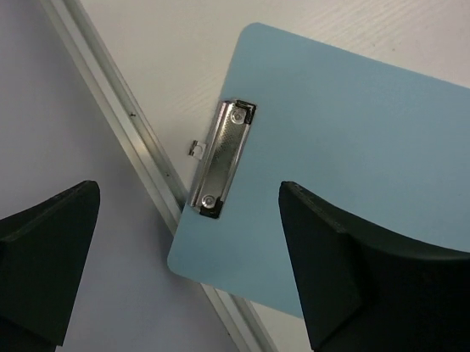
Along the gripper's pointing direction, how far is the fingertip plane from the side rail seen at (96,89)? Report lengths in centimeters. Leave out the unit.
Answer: 12.6
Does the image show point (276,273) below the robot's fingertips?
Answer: yes
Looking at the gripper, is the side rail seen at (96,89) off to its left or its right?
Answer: left
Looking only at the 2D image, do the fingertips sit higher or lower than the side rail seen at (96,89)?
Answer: lower
